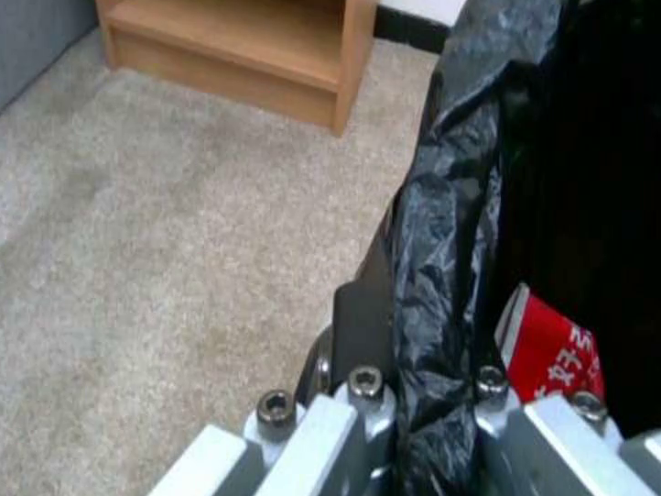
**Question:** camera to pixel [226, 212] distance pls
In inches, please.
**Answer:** 23.0

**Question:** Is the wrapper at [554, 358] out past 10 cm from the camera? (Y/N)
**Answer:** Y

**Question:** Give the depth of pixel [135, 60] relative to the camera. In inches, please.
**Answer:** 29.3

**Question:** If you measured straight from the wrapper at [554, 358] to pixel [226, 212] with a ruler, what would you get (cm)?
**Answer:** 43.4

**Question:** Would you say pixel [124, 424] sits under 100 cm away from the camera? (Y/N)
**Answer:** Y

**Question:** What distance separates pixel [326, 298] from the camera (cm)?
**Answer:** 51.7

